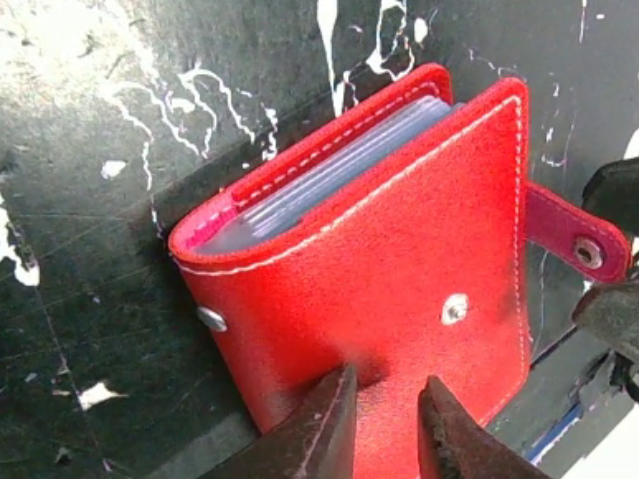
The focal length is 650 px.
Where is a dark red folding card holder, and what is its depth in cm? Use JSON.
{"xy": [397, 281], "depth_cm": 13.5}
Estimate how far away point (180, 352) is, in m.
0.128
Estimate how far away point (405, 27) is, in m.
0.134
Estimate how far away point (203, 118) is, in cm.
11.0
